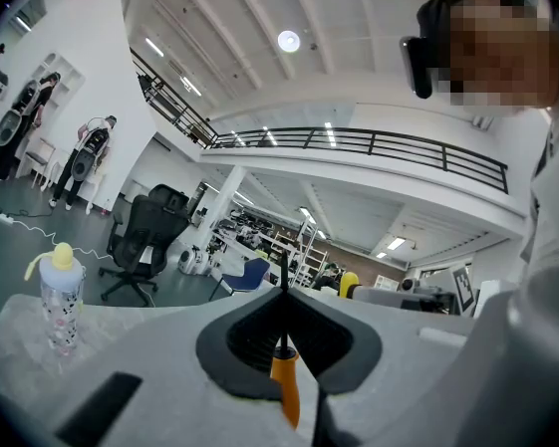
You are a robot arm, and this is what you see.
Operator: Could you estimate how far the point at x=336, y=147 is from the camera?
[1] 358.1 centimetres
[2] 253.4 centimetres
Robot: [2]
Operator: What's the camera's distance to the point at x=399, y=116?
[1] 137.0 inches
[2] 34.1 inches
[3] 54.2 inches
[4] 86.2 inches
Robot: [4]
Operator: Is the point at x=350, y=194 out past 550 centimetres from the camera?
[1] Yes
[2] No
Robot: [2]
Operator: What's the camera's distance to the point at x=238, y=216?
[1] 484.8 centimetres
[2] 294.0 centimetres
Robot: [2]
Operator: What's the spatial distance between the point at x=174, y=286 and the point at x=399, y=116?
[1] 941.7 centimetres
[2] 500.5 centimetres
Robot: [2]
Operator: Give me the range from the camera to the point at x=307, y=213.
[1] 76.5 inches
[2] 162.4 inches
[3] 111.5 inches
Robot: [2]
